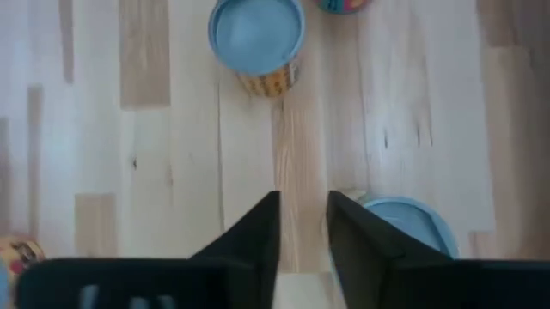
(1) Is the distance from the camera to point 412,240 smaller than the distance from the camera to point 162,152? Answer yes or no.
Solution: Yes
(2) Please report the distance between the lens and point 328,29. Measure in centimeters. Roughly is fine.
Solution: 23 centimeters
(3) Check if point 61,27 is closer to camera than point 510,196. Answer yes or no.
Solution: No
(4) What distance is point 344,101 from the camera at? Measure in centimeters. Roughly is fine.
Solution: 23 centimeters
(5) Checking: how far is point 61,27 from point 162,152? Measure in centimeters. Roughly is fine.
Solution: 15 centimeters
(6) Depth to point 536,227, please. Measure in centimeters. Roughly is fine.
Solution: 21 centimeters
